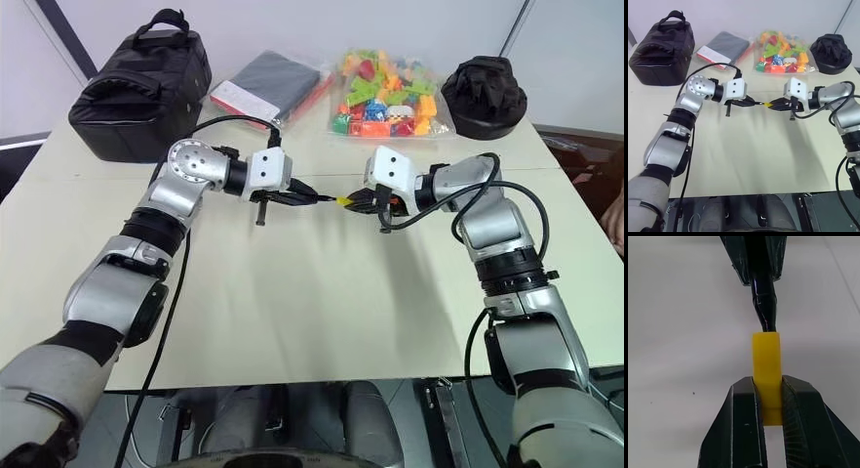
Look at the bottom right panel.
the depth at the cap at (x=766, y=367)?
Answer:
about 0.093 metres
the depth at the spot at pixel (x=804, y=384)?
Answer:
about 0.085 metres
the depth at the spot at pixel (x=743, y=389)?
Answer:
about 0.083 metres
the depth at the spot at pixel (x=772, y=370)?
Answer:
about 0.093 metres
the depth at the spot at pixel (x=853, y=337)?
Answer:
about 0.268 metres
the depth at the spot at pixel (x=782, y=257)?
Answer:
about 0.122 metres
